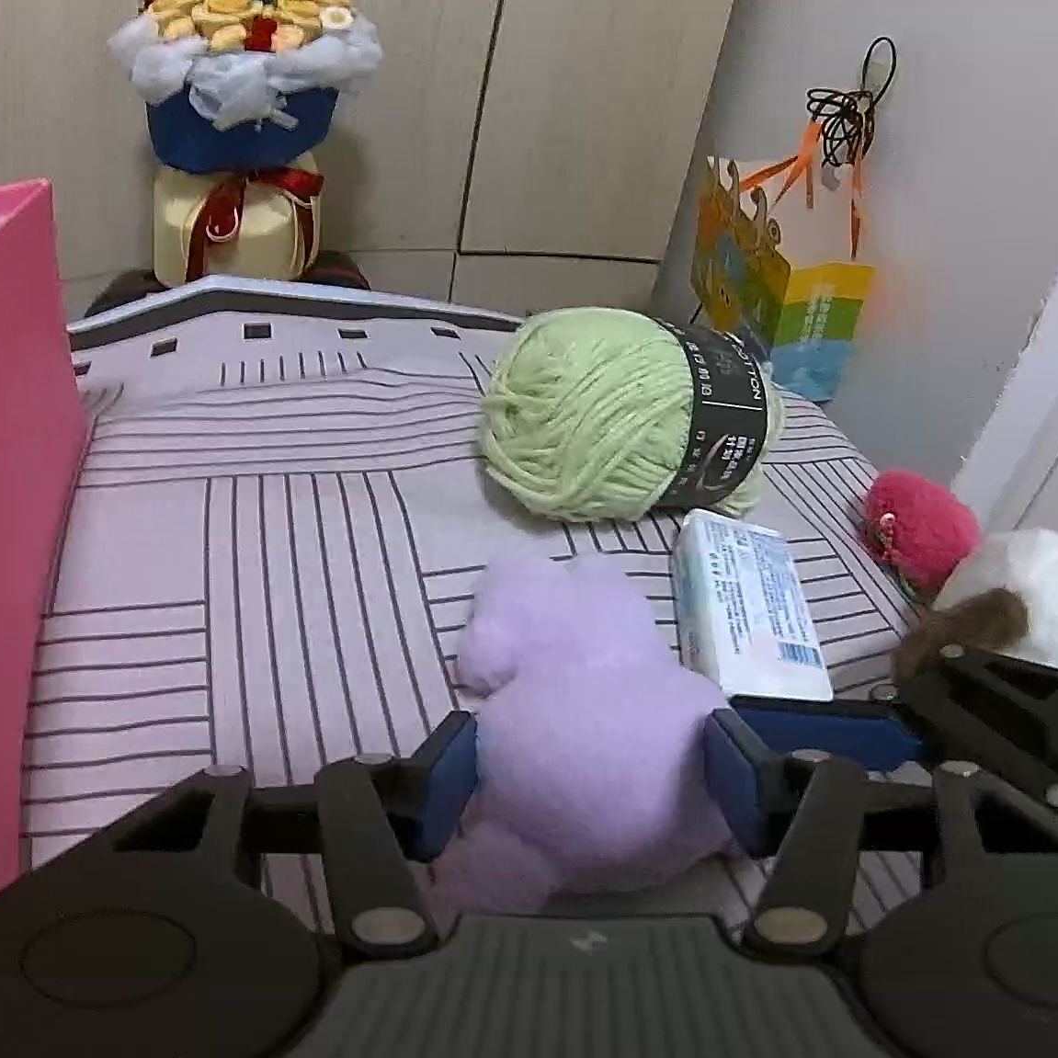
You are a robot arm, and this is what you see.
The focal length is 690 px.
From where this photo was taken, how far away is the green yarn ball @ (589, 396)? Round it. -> 8 inches
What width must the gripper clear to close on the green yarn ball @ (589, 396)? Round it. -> 3 inches
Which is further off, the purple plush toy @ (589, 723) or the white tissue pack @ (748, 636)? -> the white tissue pack
